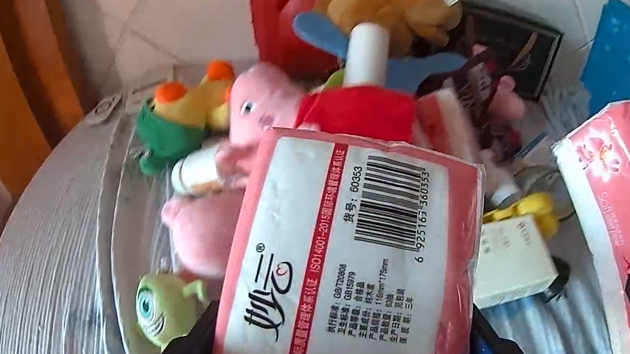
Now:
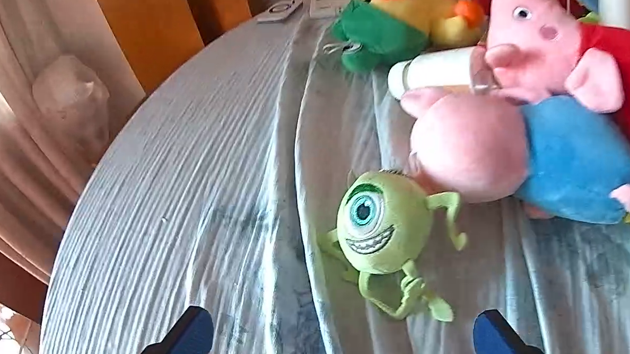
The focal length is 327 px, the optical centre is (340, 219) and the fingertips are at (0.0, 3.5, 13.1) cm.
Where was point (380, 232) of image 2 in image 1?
[157, 320]
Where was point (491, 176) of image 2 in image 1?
[220, 263]
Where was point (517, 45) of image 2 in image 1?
[237, 143]
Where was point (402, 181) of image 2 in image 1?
[166, 279]
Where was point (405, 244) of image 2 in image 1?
[175, 324]
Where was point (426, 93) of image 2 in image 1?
[173, 204]
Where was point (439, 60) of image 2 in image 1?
[197, 160]
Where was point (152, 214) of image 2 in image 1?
[31, 323]
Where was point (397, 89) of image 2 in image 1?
[178, 186]
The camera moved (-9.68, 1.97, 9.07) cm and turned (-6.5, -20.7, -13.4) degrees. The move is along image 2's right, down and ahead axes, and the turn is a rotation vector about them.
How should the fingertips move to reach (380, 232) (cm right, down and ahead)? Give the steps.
Same point in image 1: (157, 320)
Lens distortion: too large to triangulate
Depth ~ 19.4 cm
Right of the camera = (x - centre x) * depth / focal length = (380 - 340) * 19.4 / 327 = 2.4 cm
Down from the camera = (y - centre y) * depth / focal length = (232 - 219) * 19.4 / 327 = 0.8 cm
From the fingertips = (right, down, depth) - fingertips = (2.4, 0.8, 19.4) - (0.0, 3.5, 13.1) = (2.4, -2.7, 6.3) cm
Would the fingertips close on that exact spot? no
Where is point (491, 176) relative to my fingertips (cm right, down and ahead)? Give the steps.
Same point in image 1: (220, 263)
Lens distortion: too large to triangulate
Depth ~ 18.2 cm
Right of the camera ~ 9.2 cm
Down from the camera ~ -2.6 cm
From the fingertips = (right, down, depth) - fingertips = (9.2, -2.6, 18.2) - (0.0, 3.5, 13.1) = (9.2, -6.1, 5.1) cm
Would the fingertips close on that exact spot? no
